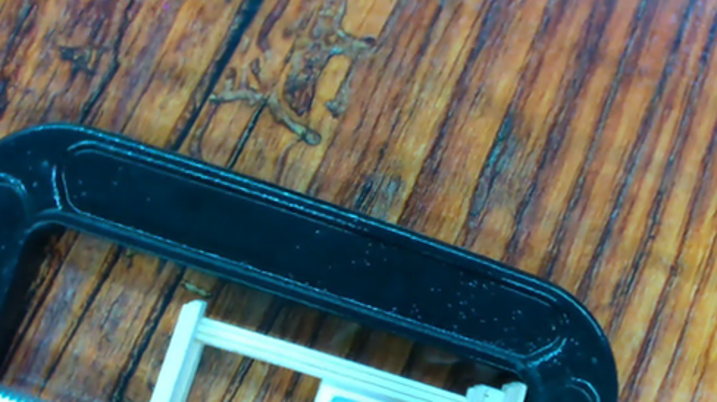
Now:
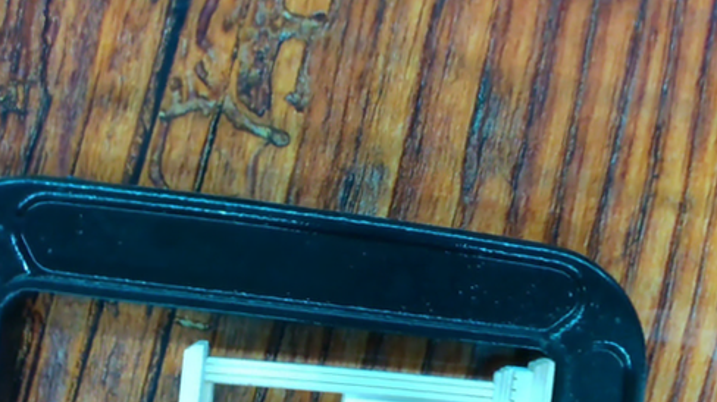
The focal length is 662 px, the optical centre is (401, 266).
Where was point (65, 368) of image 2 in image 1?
[69, 307]
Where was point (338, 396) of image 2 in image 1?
[317, 382]
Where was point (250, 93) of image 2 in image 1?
[294, 94]
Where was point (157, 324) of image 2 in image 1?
[164, 283]
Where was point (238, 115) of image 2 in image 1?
[280, 110]
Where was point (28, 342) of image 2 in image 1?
[43, 276]
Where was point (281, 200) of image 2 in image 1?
[302, 191]
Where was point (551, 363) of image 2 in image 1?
[523, 387]
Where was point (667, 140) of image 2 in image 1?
[667, 206]
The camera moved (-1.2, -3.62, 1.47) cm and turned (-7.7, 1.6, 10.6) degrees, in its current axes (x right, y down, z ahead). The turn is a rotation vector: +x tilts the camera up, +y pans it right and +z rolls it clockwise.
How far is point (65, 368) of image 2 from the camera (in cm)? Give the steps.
Same point in image 1: (69, 307)
Lens distortion: small
Corrected for the turn = (69, 307) rotated by (7.7, -1.6, -10.6) degrees = (53, 281)
Shift in y = 281 - 368 = -87 px
Pixels from centre = 281 - 266 = 15 px
Depth = (focal length * move down - pixels from centre * move ahead) / shift = (662 * (-3.62) - 15 * 1.47) / (-87) = (-2396.44 - 22.05) / (-87) = -2418.49 / (-87) = 27.8 cm
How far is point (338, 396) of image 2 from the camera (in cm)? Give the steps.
Same point in image 1: (317, 382)
Lens distortion: small
Corrected for the turn = (317, 382) rotated by (7.7, -1.6, -10.6) degrees = (314, 308)
Shift in y = 308 - 396 = -88 px
Pixels from centre = 308 - 266 = 42 px
Depth = (focal length * move down - pixels from centre * move ahead) / shift = (662 * (-3.62) - 42 * 1.47) / (-88) = (-2396.44 - 61.74) / (-88) = -2458.18 / (-88) = 27.9 cm
